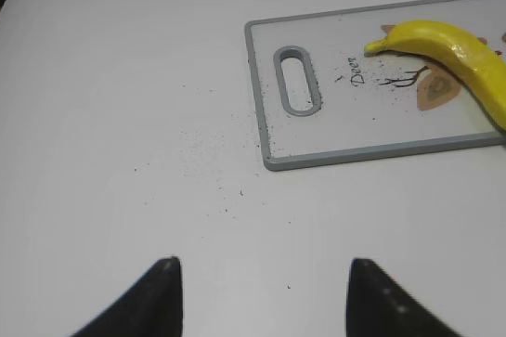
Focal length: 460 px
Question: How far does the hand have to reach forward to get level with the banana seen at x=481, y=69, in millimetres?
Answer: 340

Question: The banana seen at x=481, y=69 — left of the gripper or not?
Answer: No.

